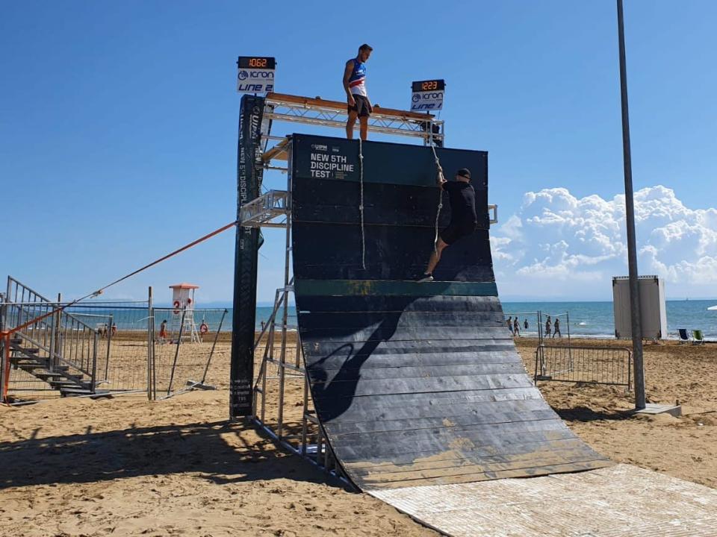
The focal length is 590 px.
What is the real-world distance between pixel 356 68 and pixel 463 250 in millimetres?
3409

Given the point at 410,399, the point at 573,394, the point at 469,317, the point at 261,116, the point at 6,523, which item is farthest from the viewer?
the point at 573,394

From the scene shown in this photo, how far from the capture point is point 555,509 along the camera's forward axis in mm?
5547

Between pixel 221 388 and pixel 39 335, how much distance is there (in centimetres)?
439

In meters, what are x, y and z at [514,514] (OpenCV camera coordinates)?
(1.42, 2.24, 5.41)

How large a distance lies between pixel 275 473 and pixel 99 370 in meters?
13.1

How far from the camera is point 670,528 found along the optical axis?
508cm

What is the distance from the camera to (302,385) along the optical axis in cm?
1578

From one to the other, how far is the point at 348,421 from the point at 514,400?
244 cm

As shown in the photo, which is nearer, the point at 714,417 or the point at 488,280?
the point at 488,280

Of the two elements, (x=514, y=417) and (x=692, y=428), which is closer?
(x=514, y=417)

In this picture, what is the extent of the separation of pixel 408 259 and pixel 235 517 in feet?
15.1

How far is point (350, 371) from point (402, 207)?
2921 mm

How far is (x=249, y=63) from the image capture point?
34.4ft

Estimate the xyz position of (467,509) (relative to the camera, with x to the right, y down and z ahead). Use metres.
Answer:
(1.01, 2.25, 5.53)

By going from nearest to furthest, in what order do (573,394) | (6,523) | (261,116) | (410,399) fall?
(6,523), (410,399), (261,116), (573,394)

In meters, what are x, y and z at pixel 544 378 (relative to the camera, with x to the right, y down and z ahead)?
(4.90, 2.91, 15.67)

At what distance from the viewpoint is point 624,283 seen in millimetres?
12672

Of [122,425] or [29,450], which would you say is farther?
[122,425]

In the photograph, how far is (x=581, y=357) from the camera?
2388 centimetres

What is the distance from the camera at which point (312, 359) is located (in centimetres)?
732

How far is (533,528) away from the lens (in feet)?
16.5

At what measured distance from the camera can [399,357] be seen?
25.7 ft
